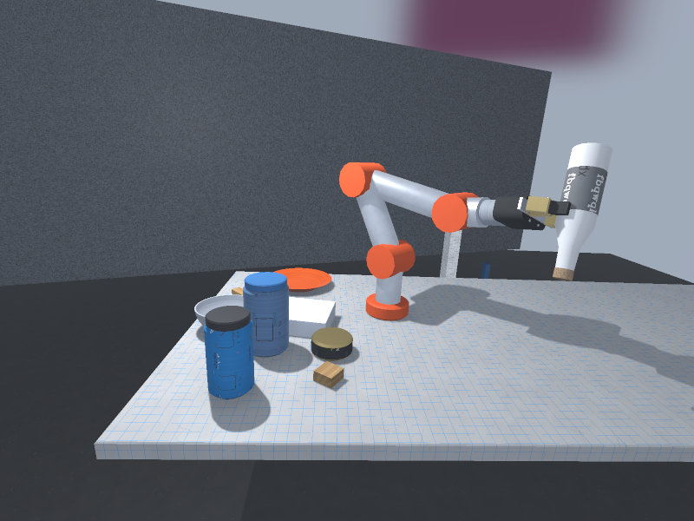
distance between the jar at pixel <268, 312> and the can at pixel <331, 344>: 5 in
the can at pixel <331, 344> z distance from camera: 28 in
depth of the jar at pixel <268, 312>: 27 in
